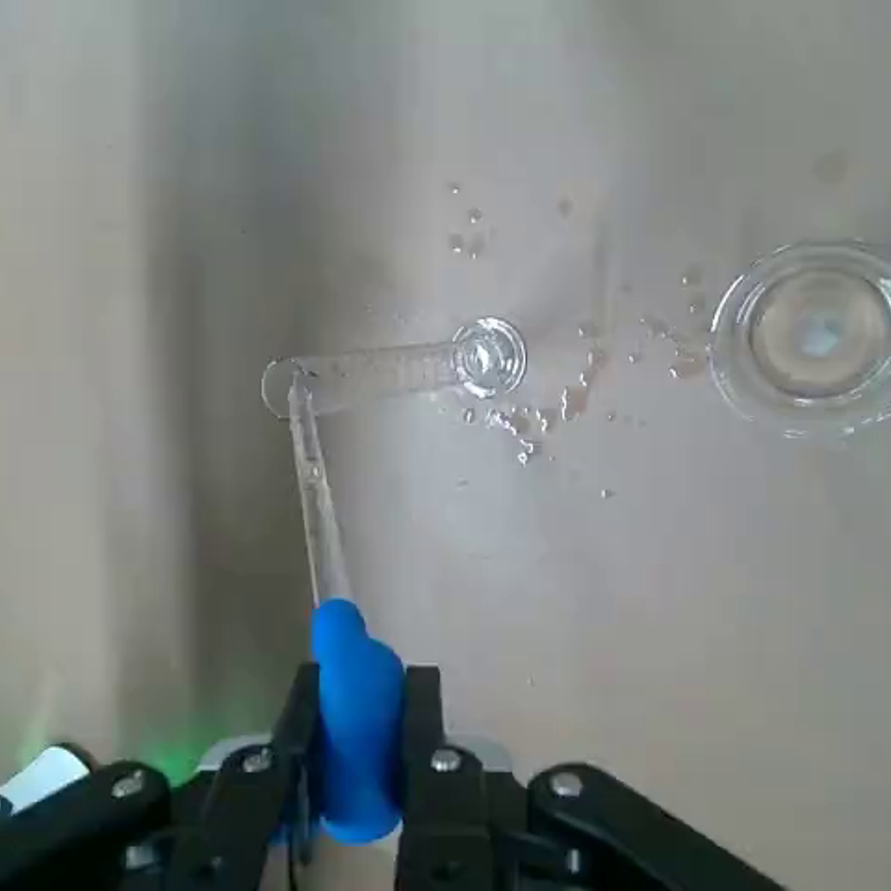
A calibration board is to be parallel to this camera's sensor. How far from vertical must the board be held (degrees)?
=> 61°
